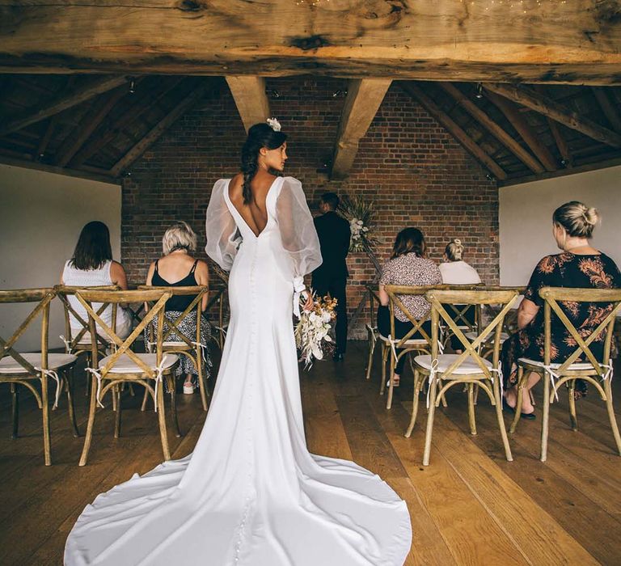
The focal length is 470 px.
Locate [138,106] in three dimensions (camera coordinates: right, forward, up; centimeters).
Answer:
(-234, 646, 241)

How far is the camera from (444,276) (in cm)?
488

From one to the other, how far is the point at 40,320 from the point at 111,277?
9.65ft

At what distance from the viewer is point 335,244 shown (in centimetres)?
522

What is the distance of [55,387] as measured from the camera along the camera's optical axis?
4254 mm

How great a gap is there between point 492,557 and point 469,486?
60cm

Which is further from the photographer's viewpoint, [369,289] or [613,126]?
[613,126]

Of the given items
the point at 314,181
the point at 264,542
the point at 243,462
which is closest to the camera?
the point at 264,542

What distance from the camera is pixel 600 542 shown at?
1.87 m

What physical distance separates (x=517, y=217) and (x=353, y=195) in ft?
8.22

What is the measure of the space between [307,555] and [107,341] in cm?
269

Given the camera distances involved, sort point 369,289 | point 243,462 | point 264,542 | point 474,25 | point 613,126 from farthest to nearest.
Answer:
point 613,126
point 369,289
point 474,25
point 243,462
point 264,542

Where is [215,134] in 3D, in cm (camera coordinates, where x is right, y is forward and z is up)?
(-144, 718, 225)

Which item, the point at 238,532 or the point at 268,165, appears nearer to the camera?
the point at 238,532

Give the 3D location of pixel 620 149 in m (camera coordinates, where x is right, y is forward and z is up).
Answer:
(3.80, 5.81, 1.64)

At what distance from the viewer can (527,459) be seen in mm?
2711

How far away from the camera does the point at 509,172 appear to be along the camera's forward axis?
7242 mm

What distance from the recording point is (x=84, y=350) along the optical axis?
3.74 metres

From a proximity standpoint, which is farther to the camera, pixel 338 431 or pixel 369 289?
pixel 369 289

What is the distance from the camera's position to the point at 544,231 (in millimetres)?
6832

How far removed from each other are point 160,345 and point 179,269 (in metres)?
1.25

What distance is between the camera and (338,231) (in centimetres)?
522

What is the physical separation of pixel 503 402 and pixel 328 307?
1.86 metres
